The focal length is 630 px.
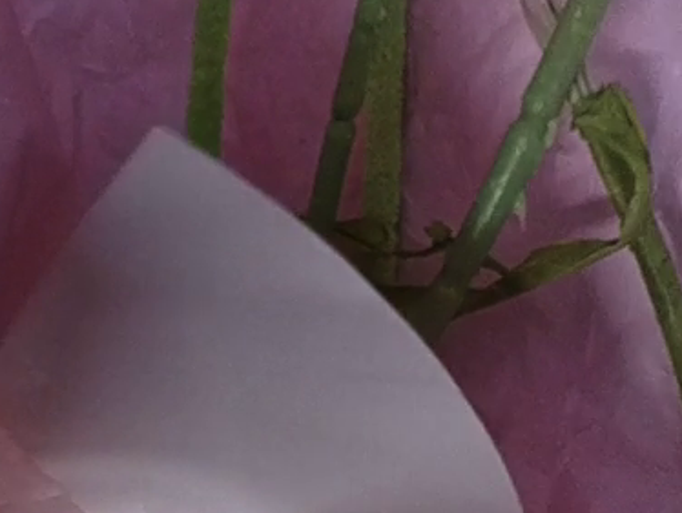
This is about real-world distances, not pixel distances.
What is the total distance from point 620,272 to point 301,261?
44 millimetres

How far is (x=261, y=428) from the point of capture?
87 mm

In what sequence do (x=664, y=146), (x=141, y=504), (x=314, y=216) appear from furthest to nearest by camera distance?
(x=314, y=216)
(x=141, y=504)
(x=664, y=146)

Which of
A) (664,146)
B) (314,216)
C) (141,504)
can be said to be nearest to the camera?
(664,146)

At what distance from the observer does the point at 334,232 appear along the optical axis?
11.9 centimetres

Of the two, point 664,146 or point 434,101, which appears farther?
point 434,101

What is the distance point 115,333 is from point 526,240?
0.067 m

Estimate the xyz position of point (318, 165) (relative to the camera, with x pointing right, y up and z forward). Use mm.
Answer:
(-4, 18, 124)

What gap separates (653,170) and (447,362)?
44 mm

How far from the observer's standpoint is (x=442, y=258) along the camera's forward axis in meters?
0.102

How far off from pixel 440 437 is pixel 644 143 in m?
0.047

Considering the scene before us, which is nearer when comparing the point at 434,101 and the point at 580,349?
the point at 580,349

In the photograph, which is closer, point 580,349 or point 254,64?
point 580,349

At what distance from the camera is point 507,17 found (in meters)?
0.095

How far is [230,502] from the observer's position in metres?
0.091

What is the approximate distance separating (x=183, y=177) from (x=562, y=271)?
0.190 ft

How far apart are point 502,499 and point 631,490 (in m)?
0.021

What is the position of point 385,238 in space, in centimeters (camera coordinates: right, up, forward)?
(0.8, 0.3, 11.0)

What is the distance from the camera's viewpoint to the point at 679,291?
74mm

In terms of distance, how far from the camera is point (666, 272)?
76mm

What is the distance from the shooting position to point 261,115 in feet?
0.451

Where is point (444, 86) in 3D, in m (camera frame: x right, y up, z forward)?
(0.018, 0.029, 0.104)

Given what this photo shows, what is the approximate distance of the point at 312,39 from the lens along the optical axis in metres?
0.127
